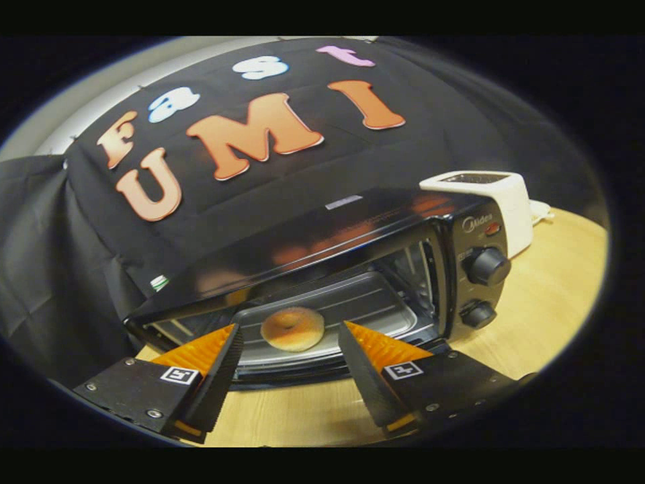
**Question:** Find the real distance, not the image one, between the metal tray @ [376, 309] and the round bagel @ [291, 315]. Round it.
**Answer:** 0.10 metres

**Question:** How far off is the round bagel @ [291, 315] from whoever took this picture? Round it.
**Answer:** 0.25 metres

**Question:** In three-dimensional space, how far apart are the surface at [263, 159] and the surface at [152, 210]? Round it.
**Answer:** 0.47 metres

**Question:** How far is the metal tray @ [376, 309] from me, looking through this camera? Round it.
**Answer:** 0.25 metres

